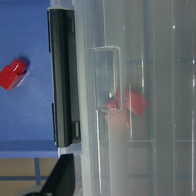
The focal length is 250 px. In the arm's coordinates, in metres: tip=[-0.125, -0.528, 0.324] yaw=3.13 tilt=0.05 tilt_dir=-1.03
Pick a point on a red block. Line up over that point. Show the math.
Red block: pixel (10, 74)
Where the gripper would land: (141, 87)
Offset right in the image ≈ -0.243 m
Offset up in the image ≈ 0.031 m
Image right, in the arm's axes = (cos(yaw), sin(yaw)) = (cos(3.13), sin(3.13)) = (-1.000, 0.012)
Image up, in the arm's axes = (-sin(yaw), cos(yaw)) = (-0.012, -1.000)
Move = offset right × image right + offset up × image up = -0.243 × (-1.000, 0.012) + 0.031 × (-0.012, -1.000) = (0.243, -0.034) m
Target = tip + move = (-0.125, -0.528) + (0.243, -0.034) = (0.118, -0.562) m
Length of the move = √(0.243² + (-0.034)²) = 0.245 m
Lined up to begin with (within 0.02 m)? 0.245 ≥ 0.02, so no
